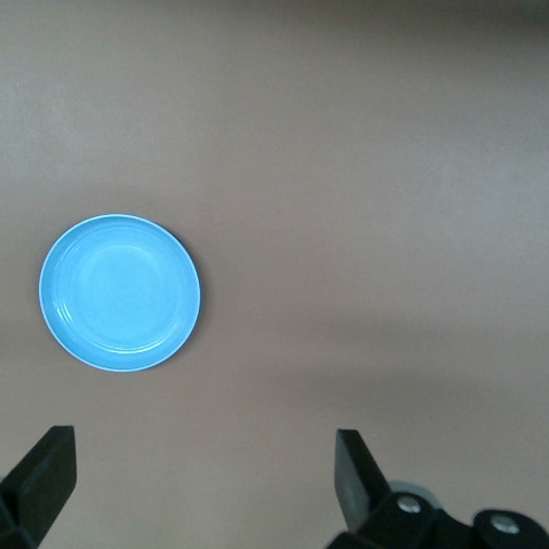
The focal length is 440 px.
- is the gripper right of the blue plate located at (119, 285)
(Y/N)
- Y
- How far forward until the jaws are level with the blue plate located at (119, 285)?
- Still 40.1 centimeters.
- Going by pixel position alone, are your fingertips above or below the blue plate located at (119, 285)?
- The fingertips appear below the blue plate located at (119, 285) in the image.
